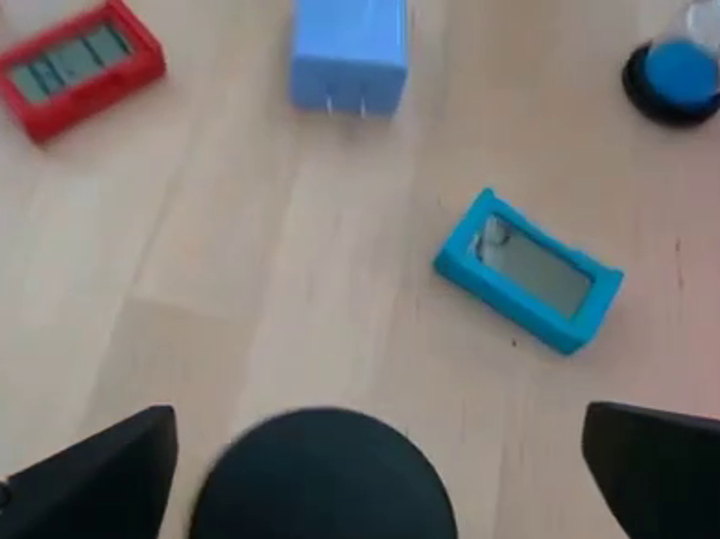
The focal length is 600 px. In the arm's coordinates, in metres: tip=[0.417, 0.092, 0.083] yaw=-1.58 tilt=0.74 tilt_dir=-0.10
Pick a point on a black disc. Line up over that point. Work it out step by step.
Black disc: at (324, 527)
Where the gripper would land: (389, 433)
Error right in the picture: about -0.012 m
Error up in the picture: about -0.016 m
Picture right, in the arm's axes = (cos(yaw), sin(yaw)) = (cos(-1.58), sin(-1.58)) = (-0.009, -1.000)
Picture up, in the arm's axes = (-sin(yaw), cos(yaw)) = (1.000, -0.009)
Move = error right * picture right + error up * picture up = -0.012 * (-0.009, -1.000) + (-0.016) * (1.000, -0.009) = (-0.016, 0.012) m
Goal = tip + move = (0.417, 0.092) + (-0.016, 0.012) = (0.401, 0.104) m
Distance to move = sqrt((-0.016)^2 + 0.012^2) = 0.02000 m
Lined up to begin with (within 0.02 m)? 0.02000 >= 0.02, so no
